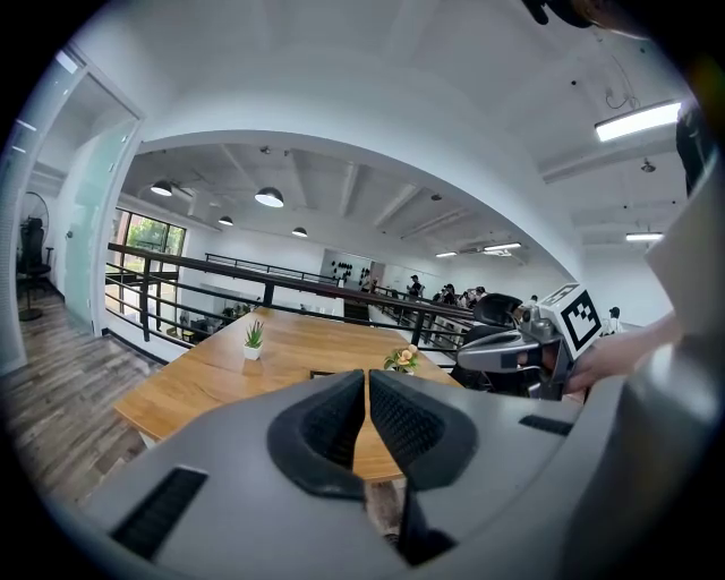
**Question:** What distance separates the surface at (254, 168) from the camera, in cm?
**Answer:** 323.9 cm.

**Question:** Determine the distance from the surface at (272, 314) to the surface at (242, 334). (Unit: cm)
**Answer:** 36.6 cm.

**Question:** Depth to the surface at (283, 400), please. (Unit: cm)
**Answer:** 6.4 cm.

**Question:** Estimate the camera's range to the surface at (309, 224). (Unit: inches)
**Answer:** 223.0 in.

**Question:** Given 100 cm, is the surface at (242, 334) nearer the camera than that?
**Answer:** Yes.

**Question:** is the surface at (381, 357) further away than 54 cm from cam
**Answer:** Yes.

